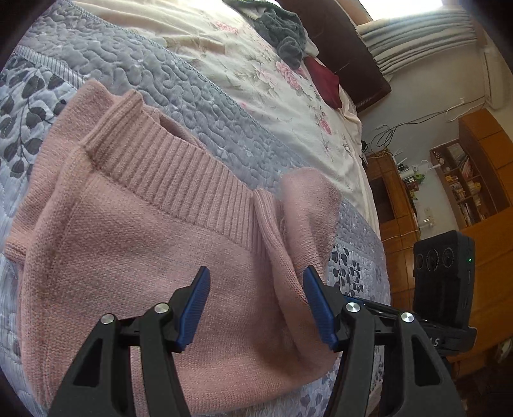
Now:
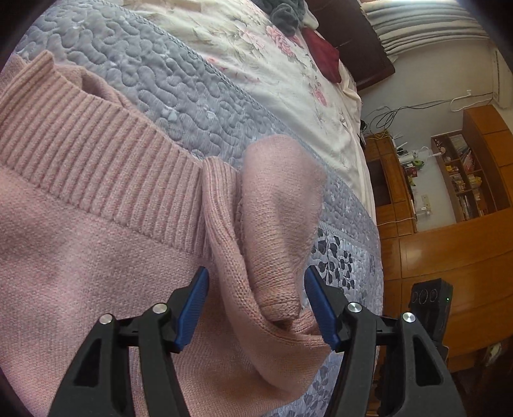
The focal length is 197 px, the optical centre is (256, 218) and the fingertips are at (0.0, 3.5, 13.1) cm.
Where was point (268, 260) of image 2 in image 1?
[307, 259]
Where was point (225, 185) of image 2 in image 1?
[272, 209]
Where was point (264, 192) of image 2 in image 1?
[301, 214]
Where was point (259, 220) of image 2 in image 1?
[299, 233]
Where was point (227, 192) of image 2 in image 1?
[273, 214]
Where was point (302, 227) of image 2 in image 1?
[325, 236]
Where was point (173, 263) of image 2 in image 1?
[248, 260]
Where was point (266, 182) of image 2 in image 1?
[301, 206]
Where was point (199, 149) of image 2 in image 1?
[244, 182]
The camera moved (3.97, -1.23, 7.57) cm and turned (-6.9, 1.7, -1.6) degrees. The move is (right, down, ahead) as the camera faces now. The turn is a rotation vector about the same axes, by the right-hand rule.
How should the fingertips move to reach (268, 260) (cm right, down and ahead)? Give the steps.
In image 1: (307, 259)
Lens distortion: too large to triangulate
Depth by eye ≈ 11.8 cm
Right of the camera = (x - centre x) · depth / focal length = (268 - 256) · 11.8 / 197 = 0.7 cm
Down from the camera = (y - centre y) · depth / focal length = (260 - 218) · 11.8 / 197 = 2.5 cm
From the fingertips = (right, down, depth) - fingertips = (0.7, 2.5, 11.8) - (0.0, 3.5, 13.1) = (0.7, -1.0, -1.3) cm
Between the fingers? maybe
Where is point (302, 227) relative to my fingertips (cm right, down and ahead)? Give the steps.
In image 1: (325, 236)
Lens distortion: too large to triangulate
Depth by eye ≈ 14.5 cm
Right of the camera = (x - centre x) · depth / focal length = (302 - 256) · 14.5 / 197 = 3.4 cm
Down from the camera = (y - centre y) · depth / focal length = (227 - 218) · 14.5 / 197 = 0.7 cm
From the fingertips = (right, down, depth) - fingertips = (3.4, 0.7, 14.5) - (0.0, 3.5, 13.1) = (3.4, -2.8, 1.4) cm
Between the fingers? no
